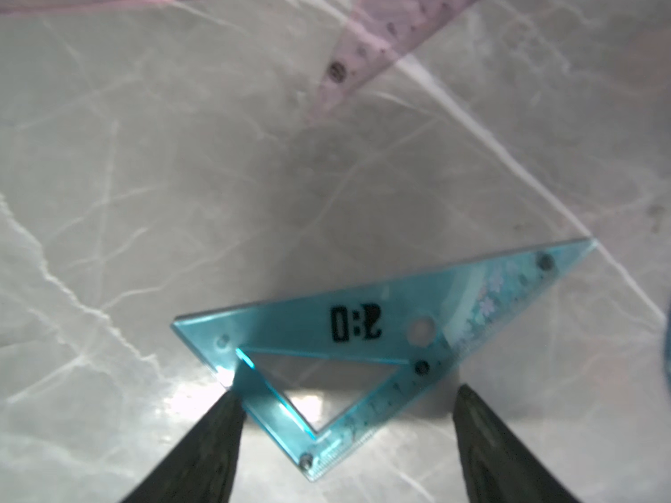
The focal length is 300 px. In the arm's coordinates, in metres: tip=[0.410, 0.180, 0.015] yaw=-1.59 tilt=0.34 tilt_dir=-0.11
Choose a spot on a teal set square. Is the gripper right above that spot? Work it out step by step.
Teal set square: at (364, 333)
Spot straight below the gripper: (343, 403)
Error right in the image ≈ 0.007 m
Error up in the image ≈ 0.022 m
Image right, in the arm's axes = (cos(yaw), sin(yaw)) = (cos(-1.59), sin(-1.59)) = (-0.019, -1.000)
Image up, in the arm's axes = (-sin(yaw), cos(yaw)) = (1.000, -0.019)
Move = error right * image right + error up * image up = 0.007 * (-0.019, -1.000) + 0.022 * (1.000, -0.019) = (0.022, -0.007) m
Target = tip + move = (0.410, 0.180) + (0.022, -0.007) = (0.432, 0.173) m
Distance to move = sqrt(0.022^2 + (-0.007)^2) = 0.023 m
Lined up (within 0.02 m)? 0.023 >= 0.02, so no
